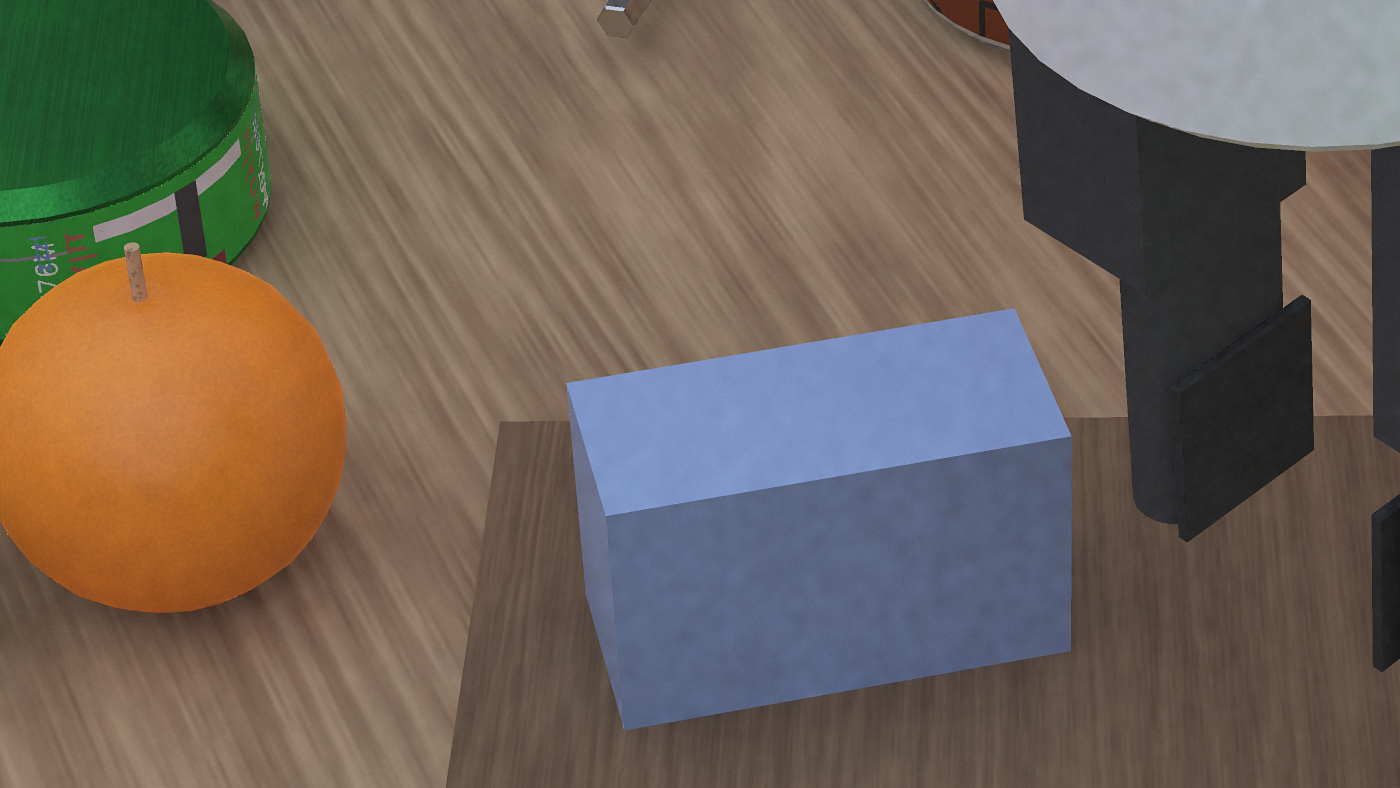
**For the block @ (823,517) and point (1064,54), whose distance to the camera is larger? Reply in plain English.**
The more distant is the block @ (823,517).

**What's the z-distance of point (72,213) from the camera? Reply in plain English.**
29.3 inches, roughly.

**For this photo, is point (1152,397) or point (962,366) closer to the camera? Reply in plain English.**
That's point (1152,397).

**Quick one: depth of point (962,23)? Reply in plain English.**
Looks like 32.4 inches.

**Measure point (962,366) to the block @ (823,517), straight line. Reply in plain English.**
roughly 1.4 inches

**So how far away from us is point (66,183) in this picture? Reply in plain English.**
Its depth is about 29.3 inches.

